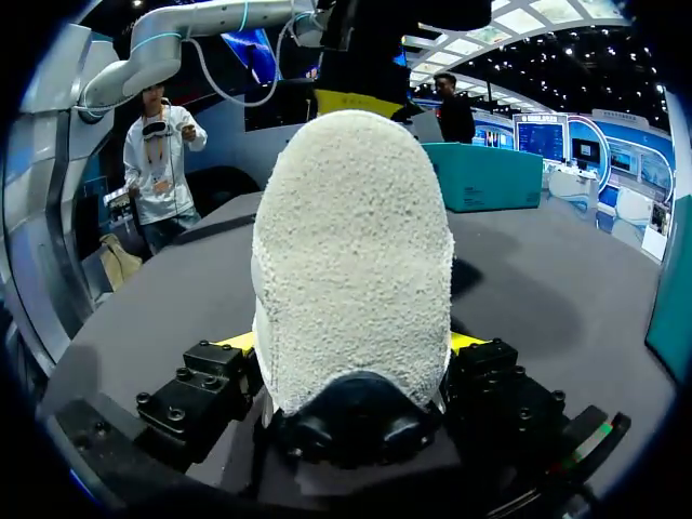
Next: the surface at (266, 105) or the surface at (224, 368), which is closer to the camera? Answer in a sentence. Between the surface at (266, 105) and the surface at (224, 368), the one more in the foreground is the surface at (224, 368).
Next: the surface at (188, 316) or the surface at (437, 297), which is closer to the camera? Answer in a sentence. Between the surface at (188, 316) and the surface at (437, 297), the one more in the foreground is the surface at (437, 297).
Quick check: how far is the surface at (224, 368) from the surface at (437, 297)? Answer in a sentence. The surface at (224, 368) and the surface at (437, 297) are 3.0 inches apart.
